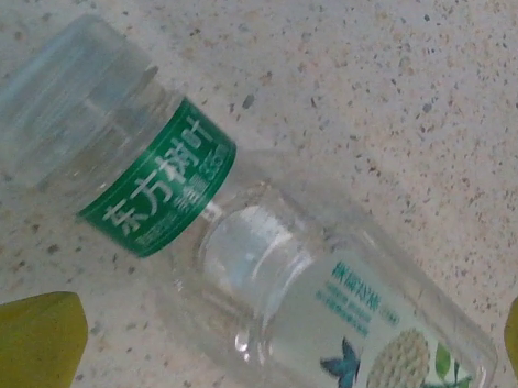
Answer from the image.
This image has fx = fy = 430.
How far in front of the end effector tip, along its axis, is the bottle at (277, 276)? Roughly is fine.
0.01 meters.
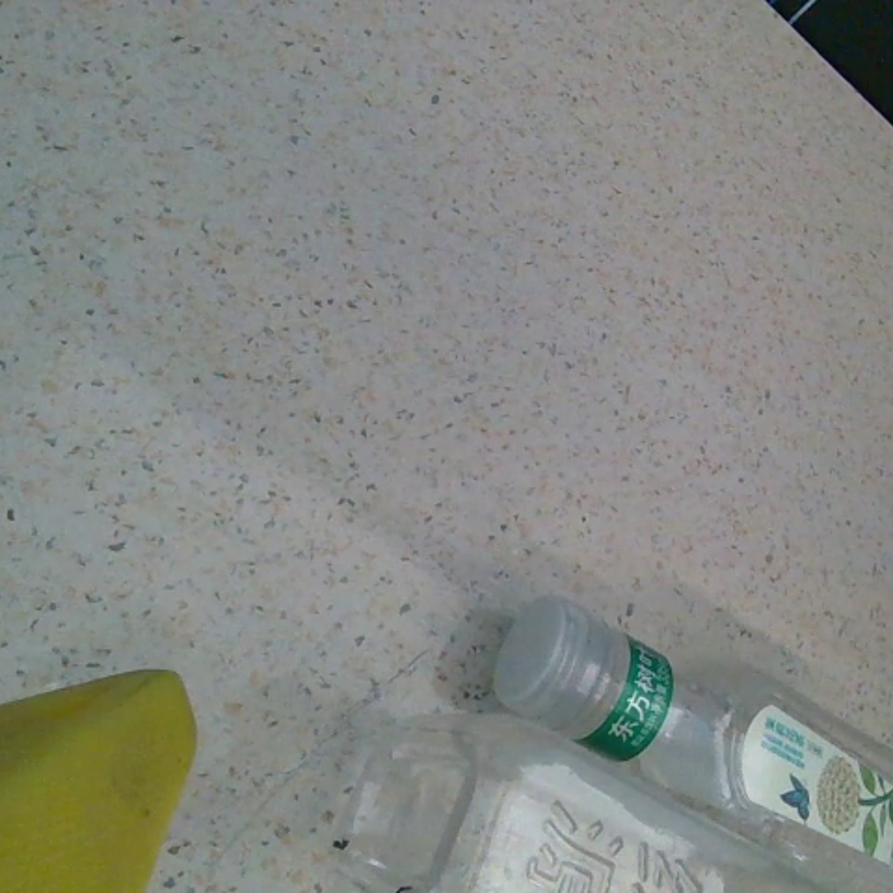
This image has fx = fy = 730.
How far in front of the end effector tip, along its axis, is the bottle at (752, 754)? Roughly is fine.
0.10 meters.
